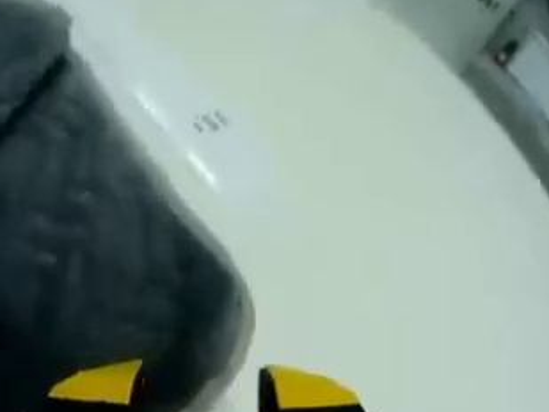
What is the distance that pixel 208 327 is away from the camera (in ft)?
0.479

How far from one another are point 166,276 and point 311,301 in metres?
0.077

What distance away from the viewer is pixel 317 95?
0.303 m

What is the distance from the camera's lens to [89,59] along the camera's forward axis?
0.200 m

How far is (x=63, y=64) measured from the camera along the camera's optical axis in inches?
6.57

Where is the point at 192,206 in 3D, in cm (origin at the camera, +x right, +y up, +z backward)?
(-4.0, -0.1, -18.1)

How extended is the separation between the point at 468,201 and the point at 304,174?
215 mm

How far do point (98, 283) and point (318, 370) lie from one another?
10.9 cm

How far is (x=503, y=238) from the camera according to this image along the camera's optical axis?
14.22 inches

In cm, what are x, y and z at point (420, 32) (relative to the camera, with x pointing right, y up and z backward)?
(98.4, 107.6, -212.4)

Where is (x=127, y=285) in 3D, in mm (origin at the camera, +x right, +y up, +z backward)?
(-57, -32, -139)

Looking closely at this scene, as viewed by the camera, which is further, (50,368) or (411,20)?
(411,20)

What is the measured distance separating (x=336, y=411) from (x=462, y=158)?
1.297 ft

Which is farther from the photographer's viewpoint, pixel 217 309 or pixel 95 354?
pixel 217 309

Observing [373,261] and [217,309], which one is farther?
[373,261]

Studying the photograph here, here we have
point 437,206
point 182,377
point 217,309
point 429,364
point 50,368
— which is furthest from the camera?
point 437,206

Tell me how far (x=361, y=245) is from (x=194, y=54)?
0.175 metres

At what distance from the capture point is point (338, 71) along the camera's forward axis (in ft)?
1.154

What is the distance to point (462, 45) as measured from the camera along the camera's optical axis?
2.002 meters

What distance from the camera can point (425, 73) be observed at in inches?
20.39

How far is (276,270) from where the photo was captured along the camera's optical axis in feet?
0.613

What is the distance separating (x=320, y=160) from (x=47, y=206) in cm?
17.5

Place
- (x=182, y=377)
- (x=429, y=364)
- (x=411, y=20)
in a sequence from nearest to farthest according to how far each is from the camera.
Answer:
(x=182, y=377) < (x=429, y=364) < (x=411, y=20)
